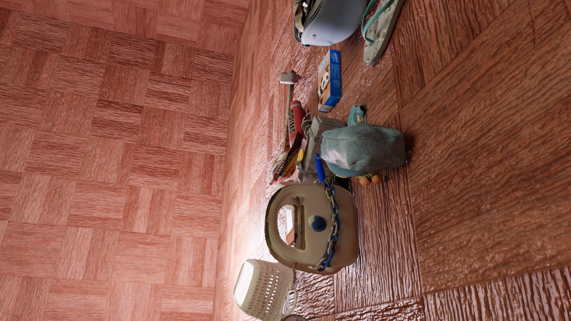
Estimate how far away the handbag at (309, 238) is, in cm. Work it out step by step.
Edges: (264, 229), (358, 229)
Physical size across the view: about 19.8 cm
Size in pixels = 358 - 264 = 94 px
Focal length: about 410 px
Distance from the camera = focal length * physical size / size in pixels = 410 * 19.8 / 94 = 86.4 cm
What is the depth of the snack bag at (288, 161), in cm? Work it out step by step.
Edges: (303, 137), (270, 182)
Physical size across the view: about 15.0 cm
Size in pixels = sqrt((303 - 270)^2 + (182 - 137)^2) = 56 px
Distance from the camera = focal length * physical size / size in pixels = 410 * 15.0 / 56 = 109.8 cm
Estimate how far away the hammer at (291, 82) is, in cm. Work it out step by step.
Edges: (284, 72), (284, 151)
Physical size across the view: about 27.5 cm
Size in pixels = 151 - 72 = 79 px
Distance from the camera = focal length * physical size / size in pixels = 410 * 27.5 / 79 = 142.7 cm
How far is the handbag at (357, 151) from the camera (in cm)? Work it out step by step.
Edges: (320, 151), (405, 144)
Physical size across the view: about 16.3 cm
Size in pixels = sqrt((405 - 320)^2 + (151 - 144)^2) = 85 px
Distance from the camera = focal length * physical size / size in pixels = 410 * 16.3 / 85 = 78.6 cm
